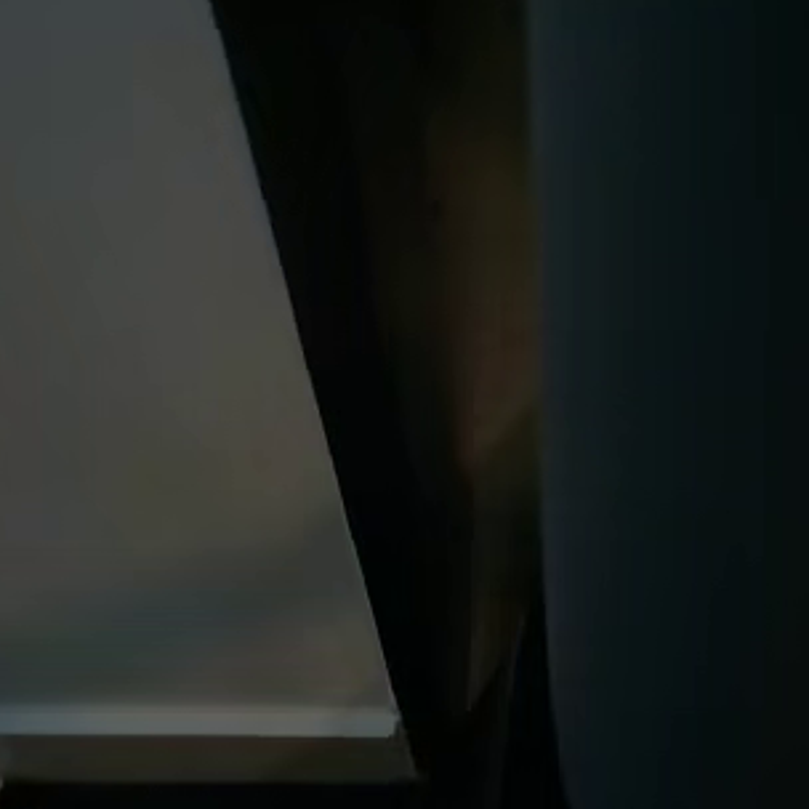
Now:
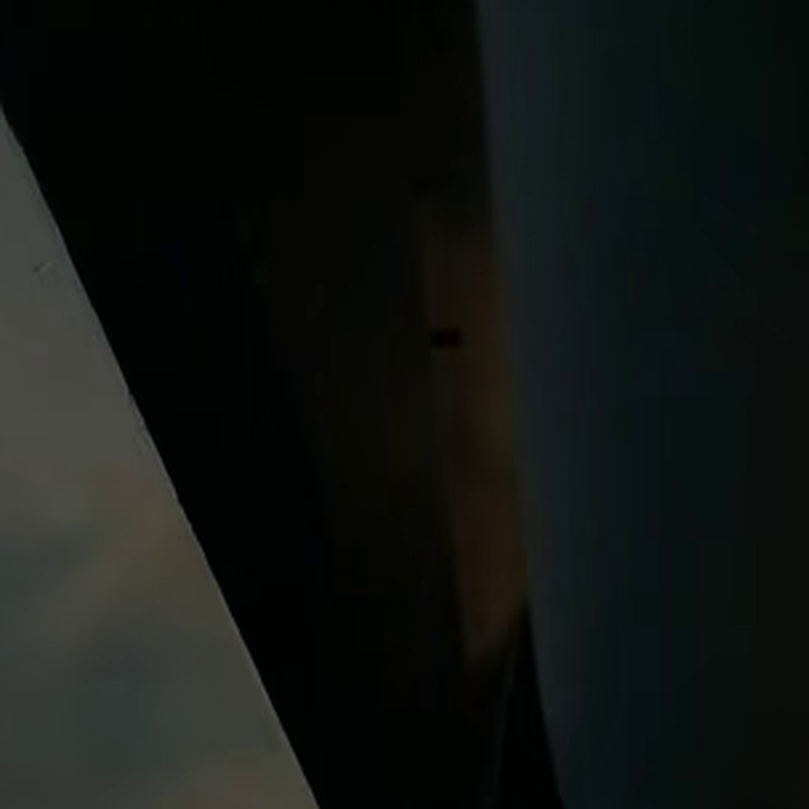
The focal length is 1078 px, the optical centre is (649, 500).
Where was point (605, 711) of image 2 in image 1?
on the gripper
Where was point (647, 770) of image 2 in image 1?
on the gripper
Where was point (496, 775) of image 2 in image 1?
on the gripper
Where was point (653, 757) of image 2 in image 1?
on the gripper
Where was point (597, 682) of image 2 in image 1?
on the gripper
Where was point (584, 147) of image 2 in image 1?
on the gripper
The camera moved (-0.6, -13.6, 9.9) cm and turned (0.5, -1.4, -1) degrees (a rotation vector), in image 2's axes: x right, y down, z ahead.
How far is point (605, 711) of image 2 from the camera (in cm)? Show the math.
In image 1: it moves with the camera, so can't triangulate
Estimated depth ≈ 6.1 cm
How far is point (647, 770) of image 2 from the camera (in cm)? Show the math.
In image 1: it moves with the camera, so can't triangulate
Estimated depth ≈ 6.1 cm
